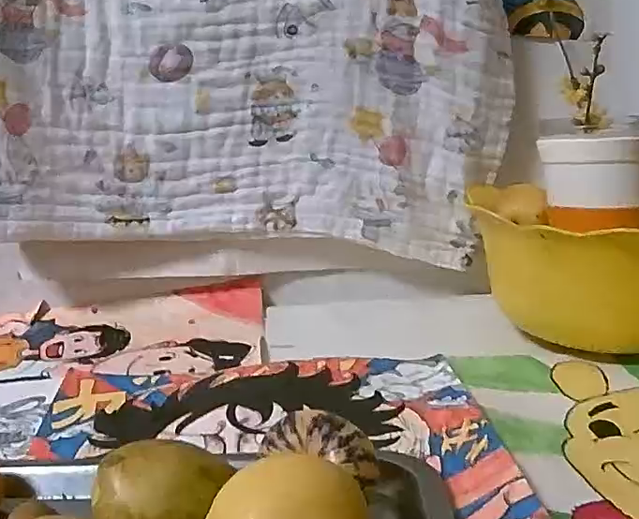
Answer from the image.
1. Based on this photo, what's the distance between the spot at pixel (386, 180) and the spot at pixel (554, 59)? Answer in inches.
Around 7.6 inches
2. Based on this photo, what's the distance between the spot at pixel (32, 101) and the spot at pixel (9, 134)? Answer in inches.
Around 1.3 inches
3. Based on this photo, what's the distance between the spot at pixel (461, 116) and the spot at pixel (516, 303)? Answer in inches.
Around 6.4 inches
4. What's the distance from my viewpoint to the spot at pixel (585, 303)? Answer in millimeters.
Around 448 millimeters
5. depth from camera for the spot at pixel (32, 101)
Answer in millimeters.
Around 528 millimeters
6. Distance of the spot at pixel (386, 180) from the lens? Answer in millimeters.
Around 574 millimeters
